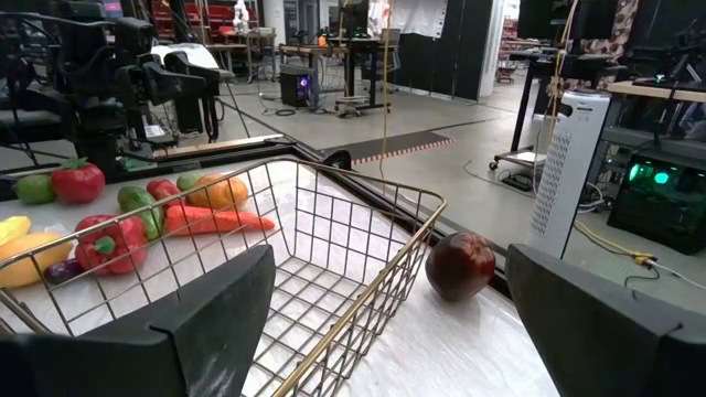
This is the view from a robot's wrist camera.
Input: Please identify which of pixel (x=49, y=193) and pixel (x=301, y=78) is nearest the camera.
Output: pixel (x=49, y=193)
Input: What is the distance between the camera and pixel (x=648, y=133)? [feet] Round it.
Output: 7
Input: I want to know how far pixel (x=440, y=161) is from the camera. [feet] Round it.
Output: 11
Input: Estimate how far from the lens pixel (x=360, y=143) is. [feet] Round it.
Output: 12
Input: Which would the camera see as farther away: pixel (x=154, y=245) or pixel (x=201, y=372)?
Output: pixel (x=154, y=245)
